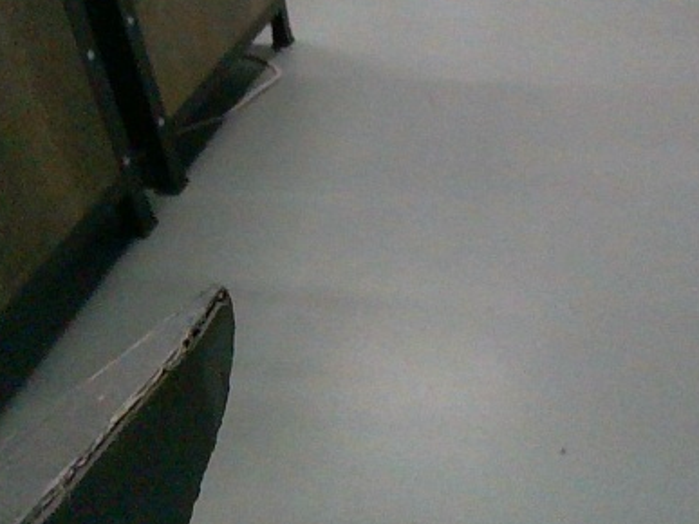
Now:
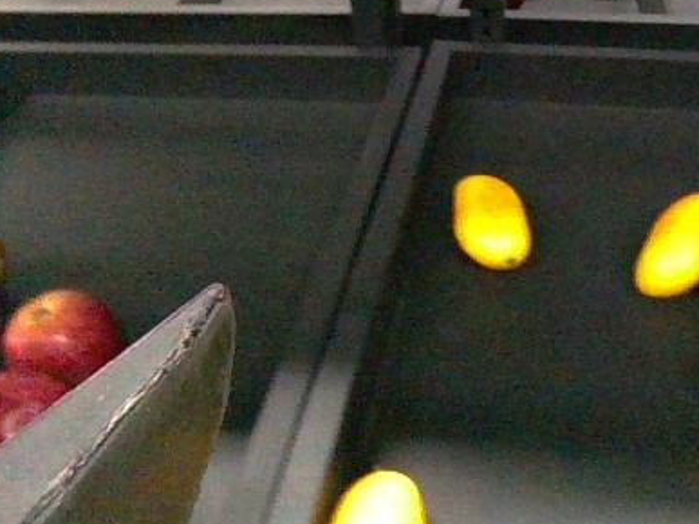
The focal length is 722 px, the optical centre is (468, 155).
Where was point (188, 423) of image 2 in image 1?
on the gripper
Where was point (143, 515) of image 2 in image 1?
on the gripper
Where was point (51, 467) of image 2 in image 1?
on the gripper
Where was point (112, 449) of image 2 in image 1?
on the gripper
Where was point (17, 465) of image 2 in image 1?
on the gripper
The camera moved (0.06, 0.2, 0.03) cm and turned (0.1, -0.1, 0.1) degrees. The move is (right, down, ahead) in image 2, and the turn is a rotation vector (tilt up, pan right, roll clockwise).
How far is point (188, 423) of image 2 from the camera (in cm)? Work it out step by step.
Same point in image 1: it moves with the camera, so can't triangulate
Depth ≈ 8.4 cm
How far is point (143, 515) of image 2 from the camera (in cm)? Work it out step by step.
Same point in image 1: it moves with the camera, so can't triangulate
Depth ≈ 7.7 cm
